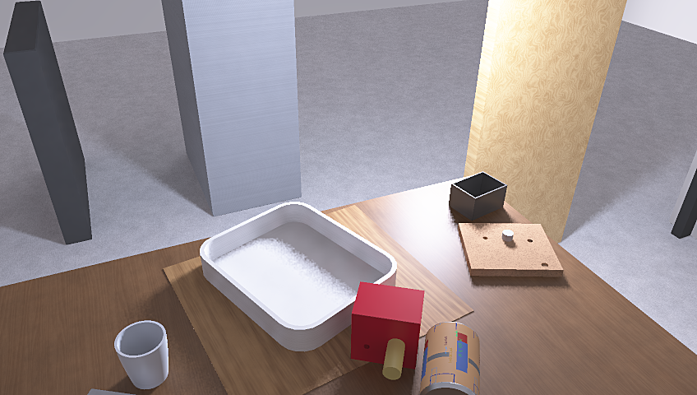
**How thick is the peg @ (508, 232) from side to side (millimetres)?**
19

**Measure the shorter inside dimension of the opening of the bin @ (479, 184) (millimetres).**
61

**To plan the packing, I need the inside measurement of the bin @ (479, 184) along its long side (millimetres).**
84

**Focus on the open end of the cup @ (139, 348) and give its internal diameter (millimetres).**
57

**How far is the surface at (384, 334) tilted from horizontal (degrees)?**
90

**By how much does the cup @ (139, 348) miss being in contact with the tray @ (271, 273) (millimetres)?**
131

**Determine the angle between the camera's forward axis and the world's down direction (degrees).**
57

